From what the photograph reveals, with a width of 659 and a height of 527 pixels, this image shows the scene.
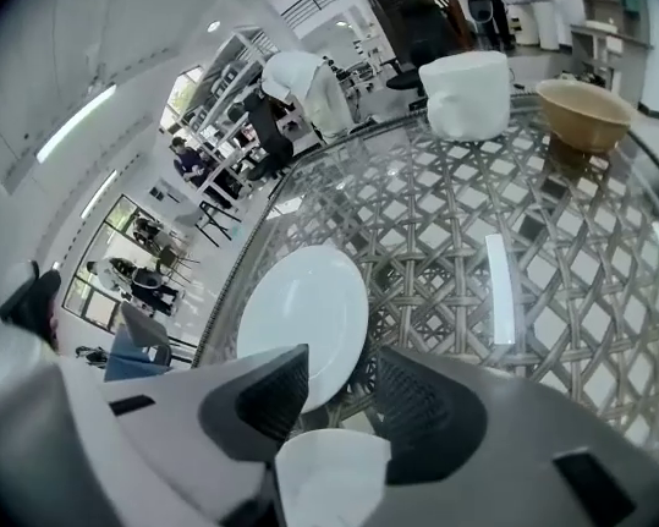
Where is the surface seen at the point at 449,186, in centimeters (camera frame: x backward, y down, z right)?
(-16.4, -8.1, 12.5)

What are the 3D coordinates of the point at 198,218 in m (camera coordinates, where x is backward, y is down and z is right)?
(-2.184, -0.593, -1.762)

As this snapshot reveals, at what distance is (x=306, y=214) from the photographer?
11.34 inches

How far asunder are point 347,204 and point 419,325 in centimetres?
17.6

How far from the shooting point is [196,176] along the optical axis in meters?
2.549

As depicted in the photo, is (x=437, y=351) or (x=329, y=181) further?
(x=329, y=181)

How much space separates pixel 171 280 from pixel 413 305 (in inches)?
183.63

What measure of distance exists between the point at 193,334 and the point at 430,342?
274.0 cm

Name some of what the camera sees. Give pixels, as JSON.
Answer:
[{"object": "larger plate", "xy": [303, 319]}, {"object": "smaller plate", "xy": [327, 490]}, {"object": "white mug", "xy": [470, 92]}, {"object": "tan bowl", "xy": [582, 113]}]

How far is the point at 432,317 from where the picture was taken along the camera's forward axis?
0.403ft

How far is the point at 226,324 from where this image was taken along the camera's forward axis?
10.63 inches

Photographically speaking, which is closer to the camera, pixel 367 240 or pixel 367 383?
pixel 367 383

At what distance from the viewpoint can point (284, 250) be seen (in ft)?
0.904

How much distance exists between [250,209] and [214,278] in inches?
45.62

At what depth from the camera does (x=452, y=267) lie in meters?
0.129

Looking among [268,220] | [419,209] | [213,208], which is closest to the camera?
[419,209]

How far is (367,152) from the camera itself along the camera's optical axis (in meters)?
0.280

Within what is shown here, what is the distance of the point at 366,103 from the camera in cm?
203.4
